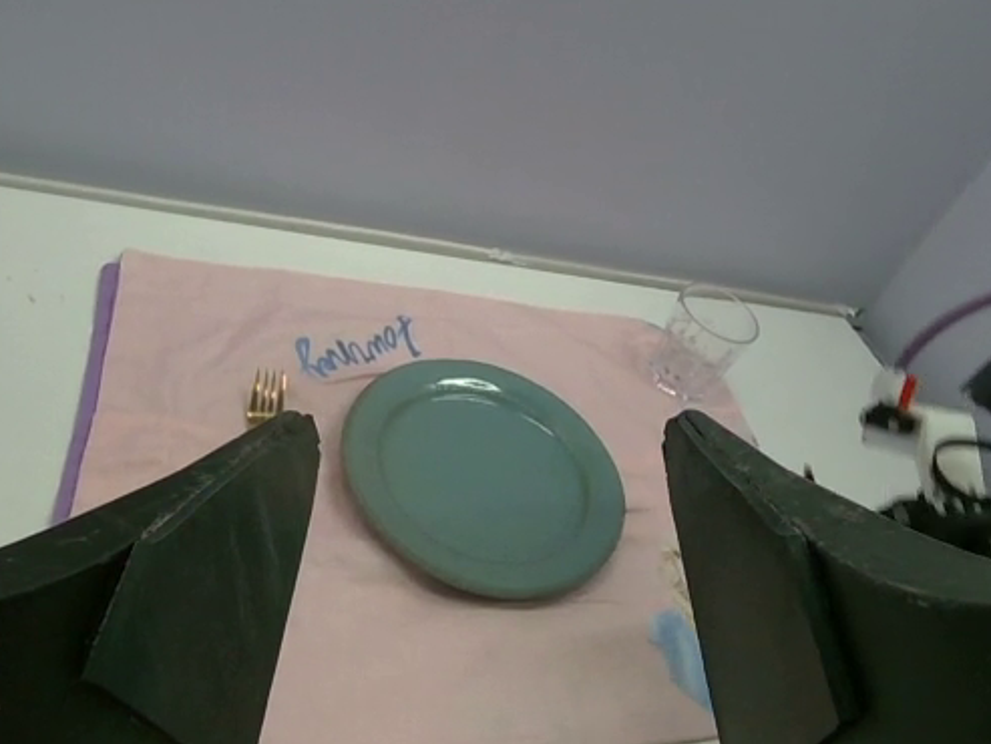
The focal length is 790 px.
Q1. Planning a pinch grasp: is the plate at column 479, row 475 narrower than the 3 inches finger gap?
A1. no

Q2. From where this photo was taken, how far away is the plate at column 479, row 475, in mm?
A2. about 586 millimetres

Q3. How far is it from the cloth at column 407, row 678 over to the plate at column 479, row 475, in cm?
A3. about 16.4 centimetres

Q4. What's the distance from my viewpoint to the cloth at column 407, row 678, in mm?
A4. about 457 millimetres

